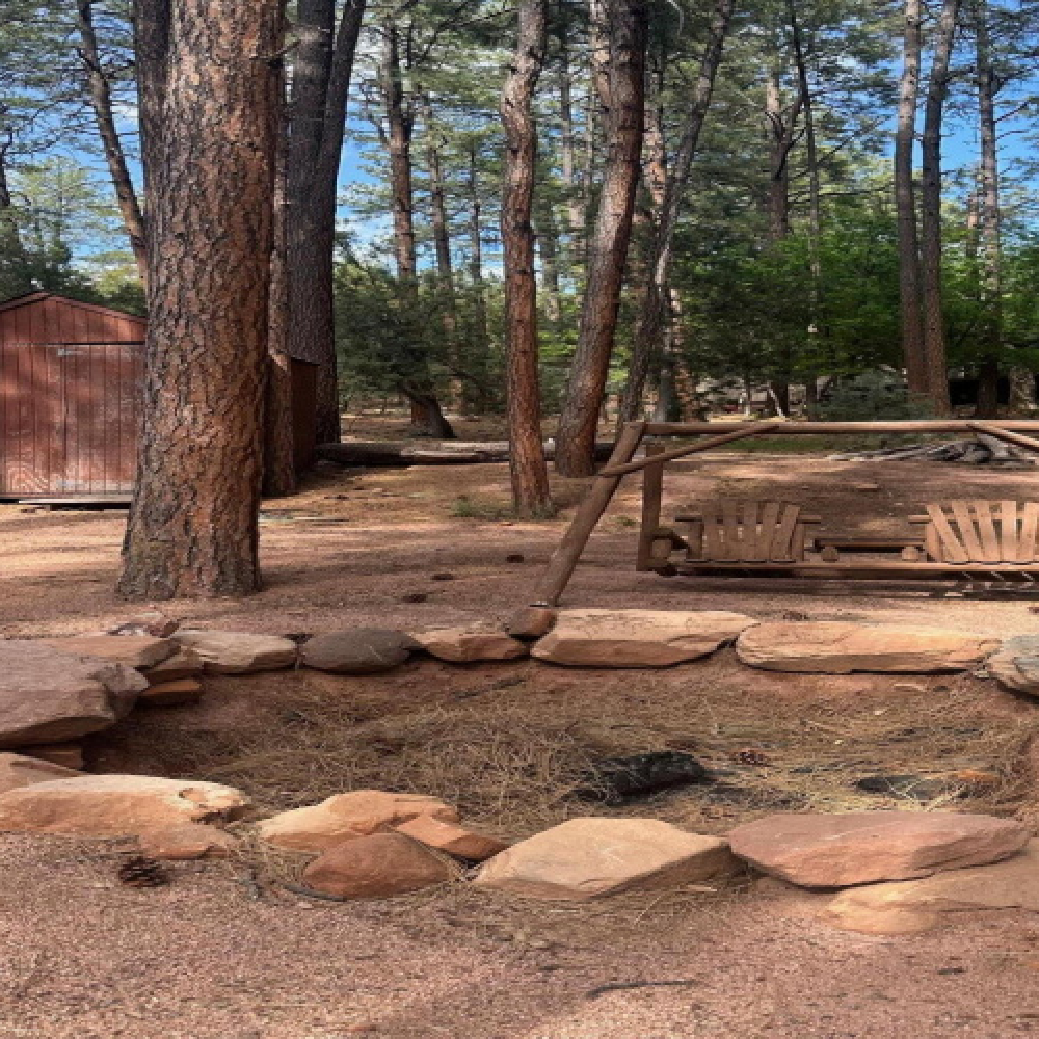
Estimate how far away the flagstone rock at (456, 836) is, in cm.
311.3
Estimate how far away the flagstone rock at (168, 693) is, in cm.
478.5
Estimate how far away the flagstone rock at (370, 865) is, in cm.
287.5
